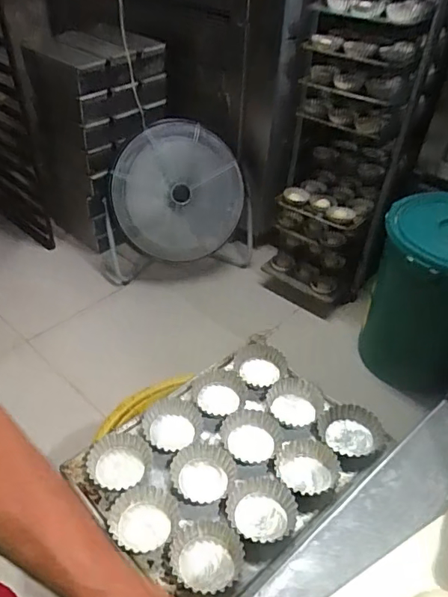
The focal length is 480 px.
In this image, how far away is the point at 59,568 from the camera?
313mm

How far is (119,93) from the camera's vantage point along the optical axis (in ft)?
5.689

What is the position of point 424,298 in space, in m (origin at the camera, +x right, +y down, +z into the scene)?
(0.636, 0.002, 1.579)

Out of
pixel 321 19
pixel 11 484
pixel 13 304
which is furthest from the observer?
pixel 13 304

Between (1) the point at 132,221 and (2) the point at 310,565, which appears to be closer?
(2) the point at 310,565

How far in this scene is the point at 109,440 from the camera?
0.750m

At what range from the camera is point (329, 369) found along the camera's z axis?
1.841 metres

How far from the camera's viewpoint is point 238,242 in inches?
84.40

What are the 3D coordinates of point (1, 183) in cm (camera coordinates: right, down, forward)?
(-97.4, -49.9, 209.0)

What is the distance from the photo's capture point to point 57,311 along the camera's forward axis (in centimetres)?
178.7

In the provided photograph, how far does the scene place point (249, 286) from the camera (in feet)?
6.568

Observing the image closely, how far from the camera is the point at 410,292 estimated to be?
5.239 ft

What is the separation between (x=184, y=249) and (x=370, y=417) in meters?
1.191

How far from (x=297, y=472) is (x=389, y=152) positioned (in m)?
1.392

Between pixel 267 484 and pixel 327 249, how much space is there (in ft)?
3.947

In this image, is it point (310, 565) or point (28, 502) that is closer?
point (28, 502)

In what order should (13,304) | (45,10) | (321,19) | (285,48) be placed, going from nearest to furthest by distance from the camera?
(321,19) → (285,48) → (13,304) → (45,10)

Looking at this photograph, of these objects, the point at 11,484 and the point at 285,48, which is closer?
the point at 11,484

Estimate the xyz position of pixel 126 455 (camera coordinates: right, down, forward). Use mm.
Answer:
(-156, 253, 751)

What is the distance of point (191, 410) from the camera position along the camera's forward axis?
0.810 m

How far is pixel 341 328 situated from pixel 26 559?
1618mm

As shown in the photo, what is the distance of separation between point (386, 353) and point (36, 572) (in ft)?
5.100

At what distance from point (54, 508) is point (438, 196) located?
5.067 feet
